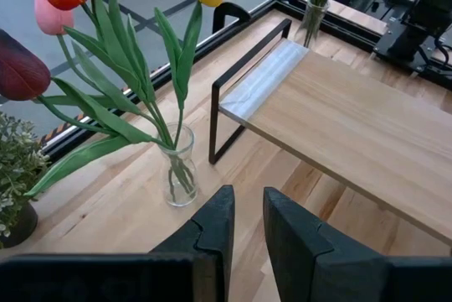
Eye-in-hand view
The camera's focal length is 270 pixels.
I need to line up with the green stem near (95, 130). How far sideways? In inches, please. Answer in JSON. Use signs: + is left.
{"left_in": 5.1}
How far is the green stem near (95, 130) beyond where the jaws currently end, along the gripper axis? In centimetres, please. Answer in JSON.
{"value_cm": 14.1}
